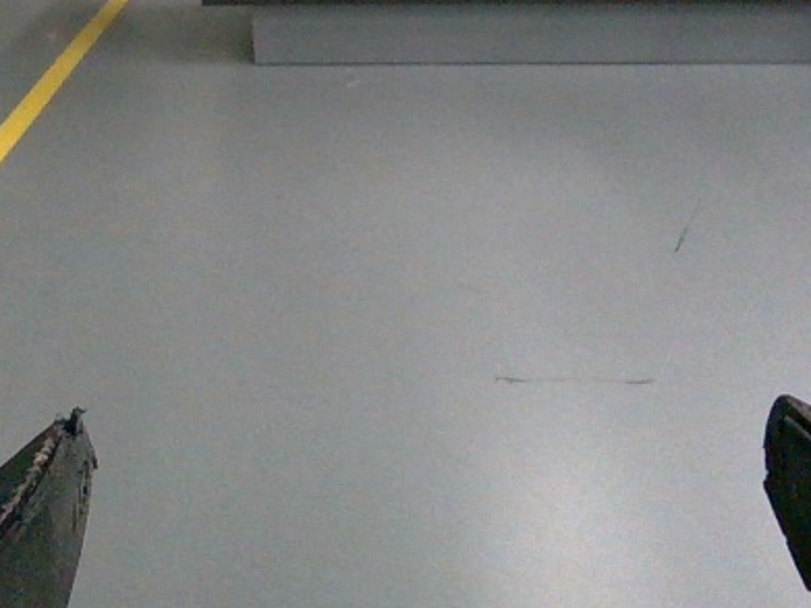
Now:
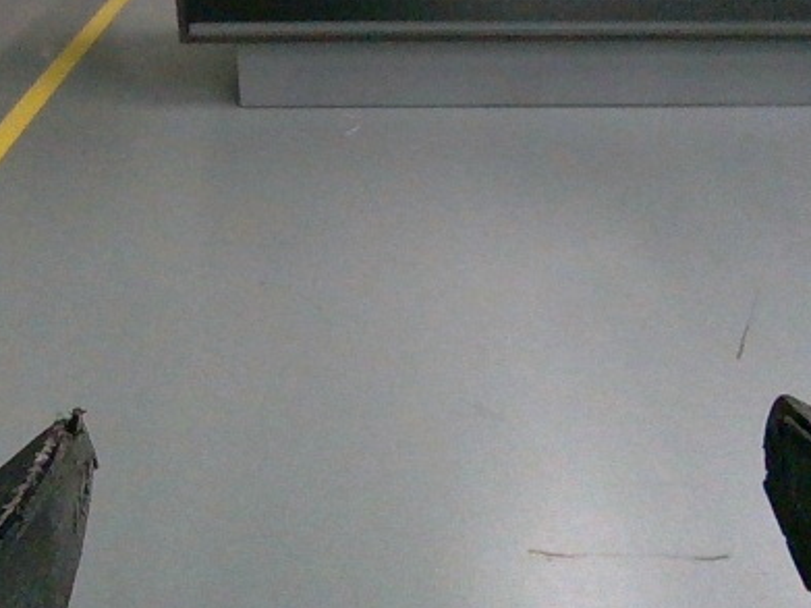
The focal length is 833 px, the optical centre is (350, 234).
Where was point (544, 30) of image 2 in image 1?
out of view
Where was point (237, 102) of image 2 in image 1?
[251, 61]
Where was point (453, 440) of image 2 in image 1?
[440, 310]
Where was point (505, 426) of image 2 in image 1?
[483, 300]
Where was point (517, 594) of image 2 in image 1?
[489, 411]
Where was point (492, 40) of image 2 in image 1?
[479, 2]
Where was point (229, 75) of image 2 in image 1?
[244, 36]
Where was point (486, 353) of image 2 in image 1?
[469, 250]
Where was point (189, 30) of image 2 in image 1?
out of view
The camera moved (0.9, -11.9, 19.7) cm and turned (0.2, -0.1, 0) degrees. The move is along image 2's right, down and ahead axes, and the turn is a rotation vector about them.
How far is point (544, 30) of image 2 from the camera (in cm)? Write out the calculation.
Same point in image 1: out of view, so can't triangulate
Depth ≈ 151.4 cm
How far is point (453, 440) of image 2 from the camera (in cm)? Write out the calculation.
Same point in image 1: (440, 310)
Lens distortion: small
With the camera's turn undone = (440, 310) rotated by (-0.2, 0.1, 0) degrees = (442, 313)
Shift in y = 313 − 440 = -127 px
Pixels from centre = 313 − 234 = 79 px
Depth = (focal length × move down − pixels from centre × move ahead) ÷ shift = (833 × (-11.9) − 79 × 19.7) ÷ (-127) = (-9912.7 − 1556.3) ÷ (-127) = -11469 ÷ (-127) = 90.3 cm
